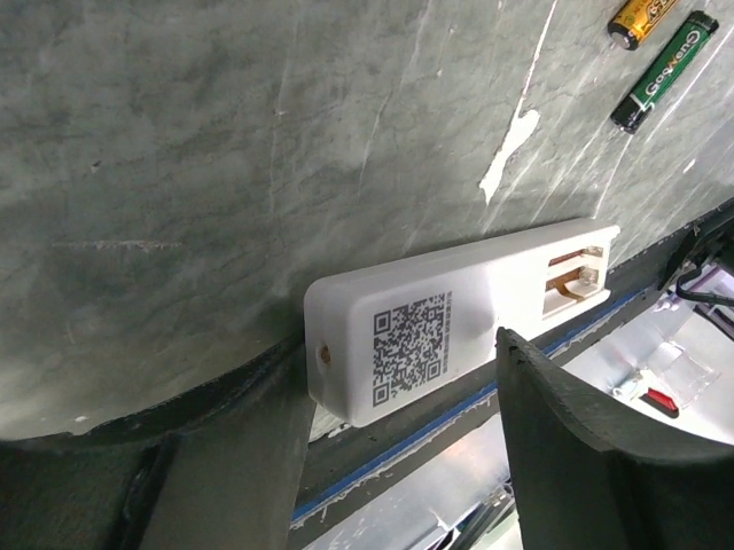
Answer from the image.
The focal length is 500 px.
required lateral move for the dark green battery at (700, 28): Right
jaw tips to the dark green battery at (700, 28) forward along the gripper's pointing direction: 9 cm
